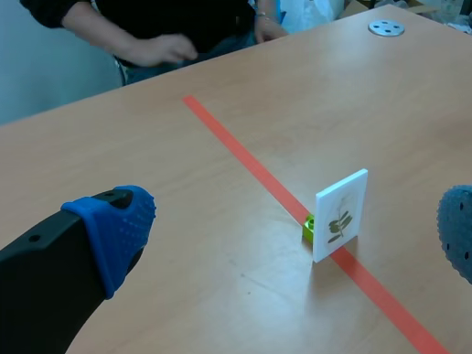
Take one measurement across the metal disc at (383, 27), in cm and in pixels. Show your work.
True size ≈ 7.7 cm
Edge pixels: (369, 27), (403, 27)
Apparent size = 403 − 369 = 34 px
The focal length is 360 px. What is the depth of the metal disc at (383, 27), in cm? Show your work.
Distance from the camera = focal length × true size ÷ apparent size = 360 × 7.7 ÷ 34 = 81.5 cm
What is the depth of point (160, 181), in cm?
46.3
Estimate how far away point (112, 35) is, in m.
0.753
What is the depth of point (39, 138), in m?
0.534
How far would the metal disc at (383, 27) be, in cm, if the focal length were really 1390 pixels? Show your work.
Distance from the camera = focal length × true size ÷ apparent size = 1390 × 7.7 ÷ 34 = 314.8 cm
